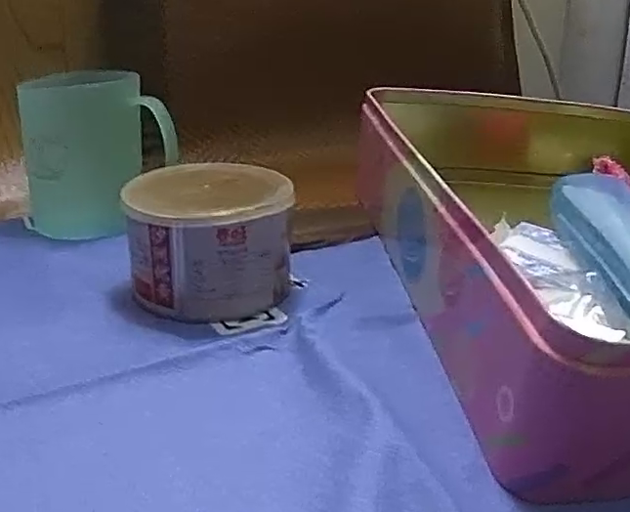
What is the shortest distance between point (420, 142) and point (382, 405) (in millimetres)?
274

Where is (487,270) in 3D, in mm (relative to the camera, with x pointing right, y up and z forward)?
(68, -4, 279)

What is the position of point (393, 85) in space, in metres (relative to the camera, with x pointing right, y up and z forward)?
(0.069, 0.148, 0.615)

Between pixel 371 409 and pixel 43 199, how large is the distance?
0.911 ft

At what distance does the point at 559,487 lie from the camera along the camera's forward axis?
0.247m

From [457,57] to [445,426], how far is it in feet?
1.445

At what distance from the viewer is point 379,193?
439 millimetres

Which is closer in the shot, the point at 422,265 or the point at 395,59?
the point at 422,265

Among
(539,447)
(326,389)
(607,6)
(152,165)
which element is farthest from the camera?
(607,6)

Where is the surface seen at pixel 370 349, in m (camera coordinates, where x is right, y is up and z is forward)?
(0.026, -0.042, 0.329)

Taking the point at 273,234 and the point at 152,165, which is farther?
the point at 152,165

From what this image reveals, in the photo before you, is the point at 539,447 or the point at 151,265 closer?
the point at 539,447

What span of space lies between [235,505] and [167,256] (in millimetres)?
140

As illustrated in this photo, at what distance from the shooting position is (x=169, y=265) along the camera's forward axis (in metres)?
0.340

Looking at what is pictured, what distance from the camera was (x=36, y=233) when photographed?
17.97 inches

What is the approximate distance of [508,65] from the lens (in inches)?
26.66

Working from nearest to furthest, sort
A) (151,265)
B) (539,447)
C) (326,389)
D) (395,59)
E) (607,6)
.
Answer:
(539,447) → (326,389) → (151,265) → (395,59) → (607,6)

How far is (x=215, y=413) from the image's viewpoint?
281 mm

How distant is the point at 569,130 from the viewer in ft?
1.744

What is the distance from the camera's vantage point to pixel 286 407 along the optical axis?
0.285 m

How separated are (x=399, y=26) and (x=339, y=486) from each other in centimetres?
45.4

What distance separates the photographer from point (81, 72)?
49.1cm

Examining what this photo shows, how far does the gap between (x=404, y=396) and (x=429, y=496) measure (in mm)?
65
